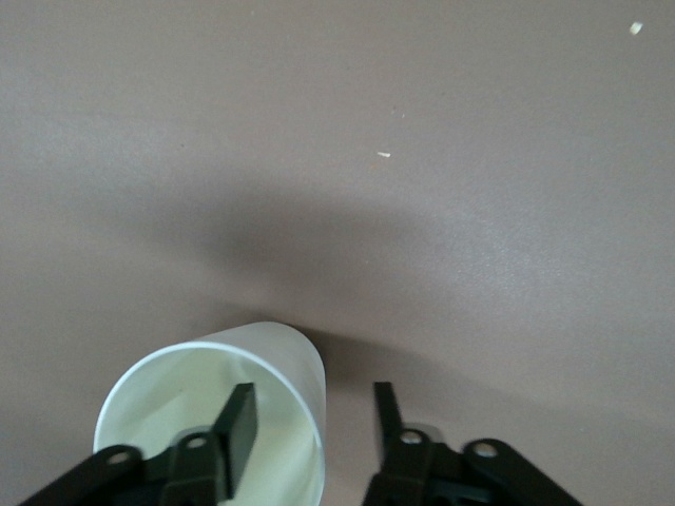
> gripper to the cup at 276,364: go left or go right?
Left.
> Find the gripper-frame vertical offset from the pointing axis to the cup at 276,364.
Up: 26 mm.
